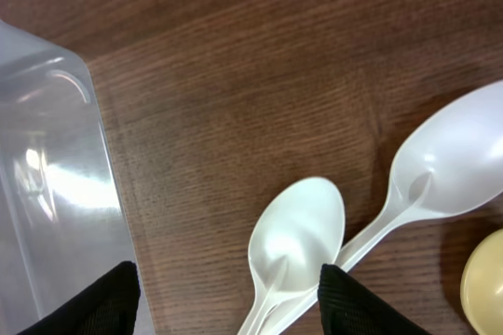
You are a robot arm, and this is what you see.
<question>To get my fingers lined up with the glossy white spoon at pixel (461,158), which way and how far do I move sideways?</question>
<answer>Right by 3.5in</answer>
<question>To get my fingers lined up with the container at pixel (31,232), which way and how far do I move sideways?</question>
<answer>Left by 4.7in</answer>
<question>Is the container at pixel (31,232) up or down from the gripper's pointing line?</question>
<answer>Down</answer>
